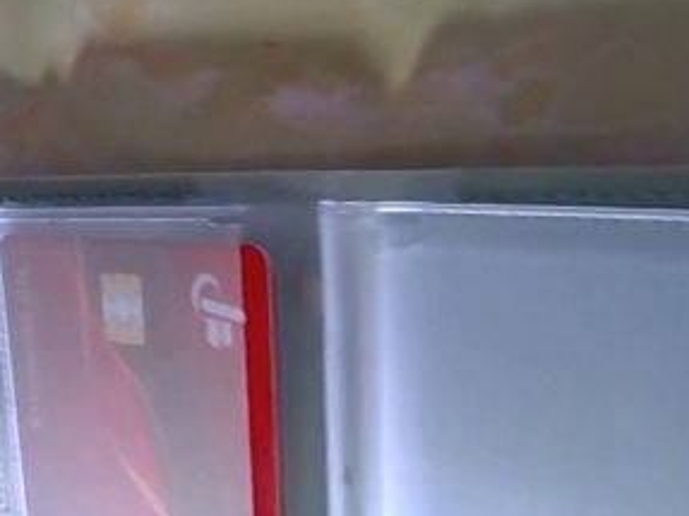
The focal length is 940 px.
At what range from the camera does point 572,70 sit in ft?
0.364

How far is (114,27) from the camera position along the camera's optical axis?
147 mm

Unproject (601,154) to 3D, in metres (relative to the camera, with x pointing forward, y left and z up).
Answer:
(0.110, -0.029, 0.012)

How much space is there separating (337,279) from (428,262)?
1.3cm

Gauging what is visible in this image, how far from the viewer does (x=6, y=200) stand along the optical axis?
159 millimetres

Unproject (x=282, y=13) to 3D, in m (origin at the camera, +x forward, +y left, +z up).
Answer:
(0.131, 0.009, 0.033)

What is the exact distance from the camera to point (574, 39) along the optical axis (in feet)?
0.362

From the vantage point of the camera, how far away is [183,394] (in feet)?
0.447

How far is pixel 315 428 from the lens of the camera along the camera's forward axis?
0.126 m

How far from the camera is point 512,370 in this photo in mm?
110

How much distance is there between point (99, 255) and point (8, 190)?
0.103 feet

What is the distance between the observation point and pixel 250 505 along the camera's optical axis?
0.133 metres

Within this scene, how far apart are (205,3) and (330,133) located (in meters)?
0.028

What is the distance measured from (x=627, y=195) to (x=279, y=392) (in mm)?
52

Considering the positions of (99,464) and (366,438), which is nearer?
(366,438)

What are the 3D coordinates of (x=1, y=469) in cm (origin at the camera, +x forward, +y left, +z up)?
(16.3, 6.2, -3.8)

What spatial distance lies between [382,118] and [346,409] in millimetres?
38

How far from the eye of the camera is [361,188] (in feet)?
0.399

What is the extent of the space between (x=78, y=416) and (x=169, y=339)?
26mm
